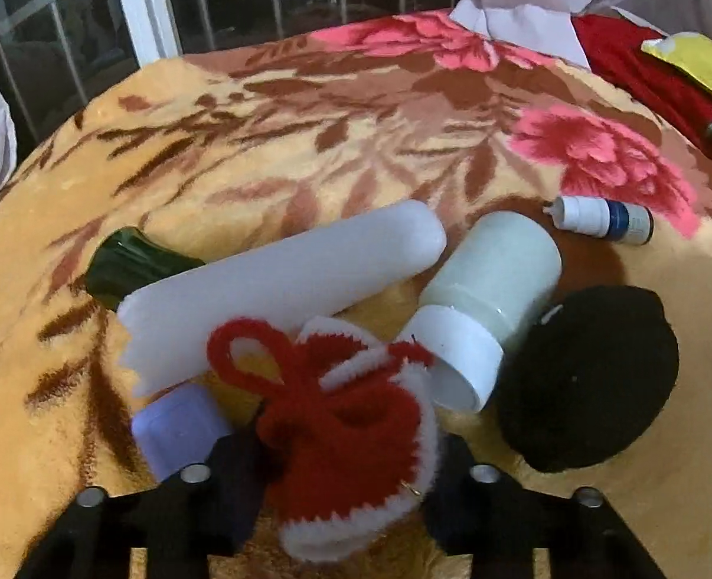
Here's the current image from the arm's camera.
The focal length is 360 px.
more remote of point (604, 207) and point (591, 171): point (591, 171)
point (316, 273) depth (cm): 10.7
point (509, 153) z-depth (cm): 21.6
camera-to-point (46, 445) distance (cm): 9.6
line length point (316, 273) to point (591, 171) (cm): 22.3
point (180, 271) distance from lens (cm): 12.7
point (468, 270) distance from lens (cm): 11.3
